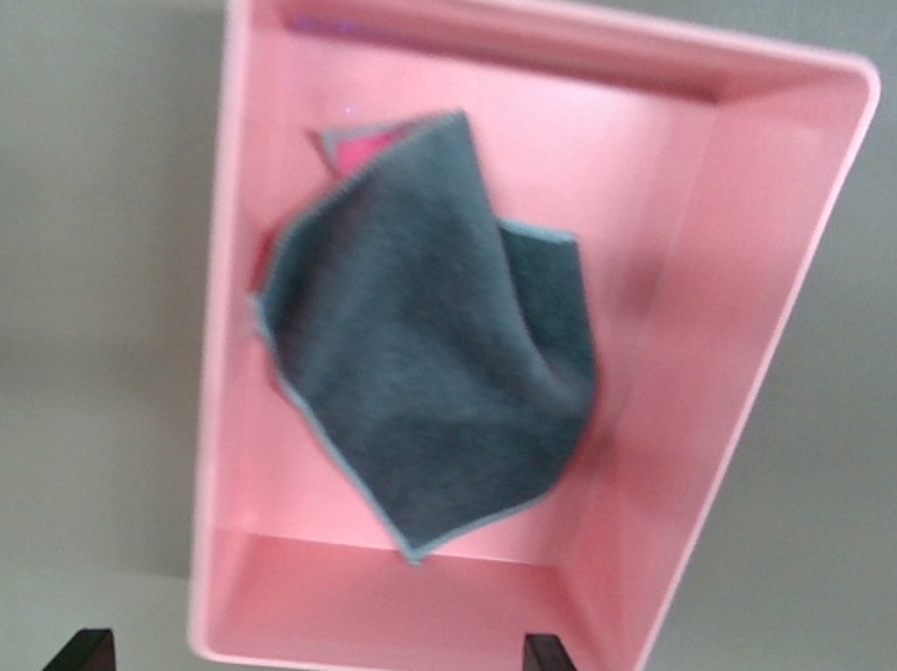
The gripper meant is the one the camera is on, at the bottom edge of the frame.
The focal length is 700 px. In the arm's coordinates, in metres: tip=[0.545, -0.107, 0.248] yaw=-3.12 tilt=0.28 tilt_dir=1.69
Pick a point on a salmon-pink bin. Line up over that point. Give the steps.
Salmon-pink bin: at (691, 151)
Spot straight below the gripper: (334, 338)
Offset right in the picture: about 0.191 m
Offset up in the picture: about 0.097 m
Picture right, in the arm's axes = (cos(yaw), sin(yaw)) = (cos(-3.12), sin(-3.12)) = (-1.000, -0.022)
Picture up, in the arm's axes = (-sin(yaw), cos(yaw)) = (0.022, -1.000)
Move = offset right * picture right + offset up * picture up = 0.191 * (-1.000, -0.022) + 0.097 * (0.022, -1.000) = (-0.189, -0.101) m
Target = tip + move = (0.545, -0.107) + (-0.189, -0.101) = (0.356, -0.208) m
Distance to move = sqrt((-0.189)^2 + (-0.101)^2) = 0.214 m
Already lined up (within 0.02 m)? 0.214 >= 0.02, so no
